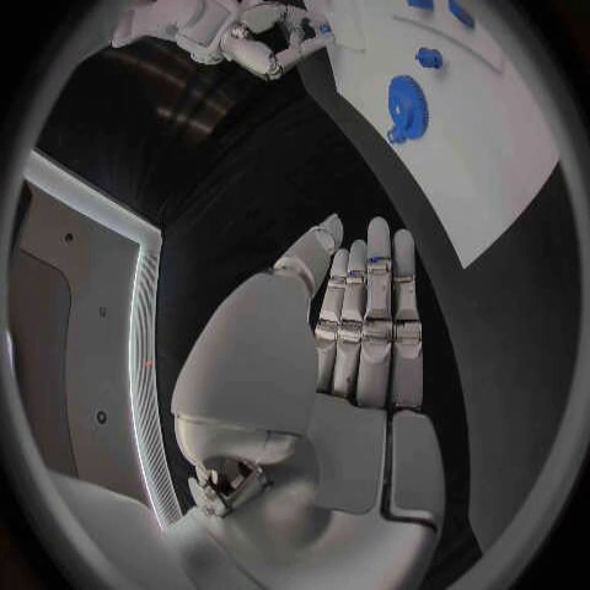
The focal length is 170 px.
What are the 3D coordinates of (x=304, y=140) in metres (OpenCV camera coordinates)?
(0.038, -0.723, 0.822)

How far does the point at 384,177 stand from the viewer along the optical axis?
284 mm

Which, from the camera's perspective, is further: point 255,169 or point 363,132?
point 255,169

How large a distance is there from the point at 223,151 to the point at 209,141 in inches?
5.04

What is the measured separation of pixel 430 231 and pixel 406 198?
6.9 centimetres

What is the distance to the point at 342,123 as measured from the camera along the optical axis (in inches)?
13.41

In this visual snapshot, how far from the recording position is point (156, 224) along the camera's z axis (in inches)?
49.15

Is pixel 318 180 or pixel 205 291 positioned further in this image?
pixel 205 291

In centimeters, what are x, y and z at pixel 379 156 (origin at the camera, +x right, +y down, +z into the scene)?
(15.8, -21.5, 26.0)

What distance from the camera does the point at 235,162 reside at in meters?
1.020

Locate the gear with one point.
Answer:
[402,98]

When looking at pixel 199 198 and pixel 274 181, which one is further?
pixel 199 198

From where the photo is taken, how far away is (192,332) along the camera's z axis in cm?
97.8

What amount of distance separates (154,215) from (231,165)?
2.963 feet

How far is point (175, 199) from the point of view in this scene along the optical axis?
1.172 metres

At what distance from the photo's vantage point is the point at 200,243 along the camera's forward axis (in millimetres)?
1045

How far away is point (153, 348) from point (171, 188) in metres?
1.129

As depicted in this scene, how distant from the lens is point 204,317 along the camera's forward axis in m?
0.935
